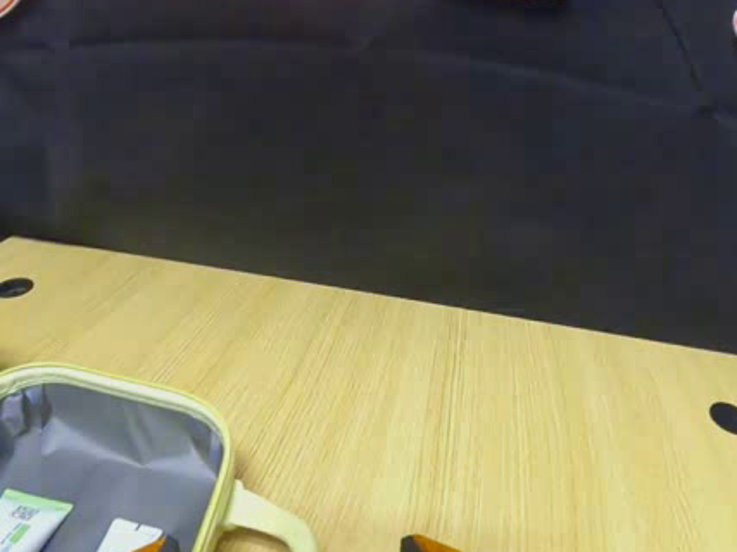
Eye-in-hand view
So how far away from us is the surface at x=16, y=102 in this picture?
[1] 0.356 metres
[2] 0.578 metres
2
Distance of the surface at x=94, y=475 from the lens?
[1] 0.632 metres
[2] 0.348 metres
2
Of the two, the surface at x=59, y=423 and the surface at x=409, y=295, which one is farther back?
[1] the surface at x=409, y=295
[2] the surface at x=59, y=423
1
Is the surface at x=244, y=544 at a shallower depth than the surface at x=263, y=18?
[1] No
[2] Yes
2
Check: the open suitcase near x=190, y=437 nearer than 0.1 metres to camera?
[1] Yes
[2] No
2
